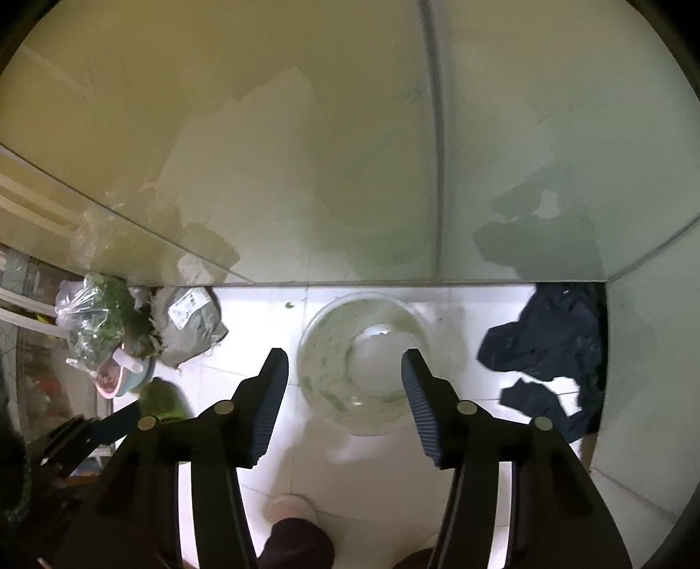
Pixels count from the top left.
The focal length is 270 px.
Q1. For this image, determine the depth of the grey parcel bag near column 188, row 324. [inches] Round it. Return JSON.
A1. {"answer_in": 22}

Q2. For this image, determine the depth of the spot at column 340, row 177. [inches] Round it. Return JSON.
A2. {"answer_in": 7}

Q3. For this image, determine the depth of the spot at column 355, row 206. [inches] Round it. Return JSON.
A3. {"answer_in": 8}

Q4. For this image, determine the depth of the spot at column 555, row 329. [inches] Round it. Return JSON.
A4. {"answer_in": 14}

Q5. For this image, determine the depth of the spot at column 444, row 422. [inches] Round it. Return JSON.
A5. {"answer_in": 3}

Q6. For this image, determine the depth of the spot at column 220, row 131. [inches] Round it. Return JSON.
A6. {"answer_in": 5}

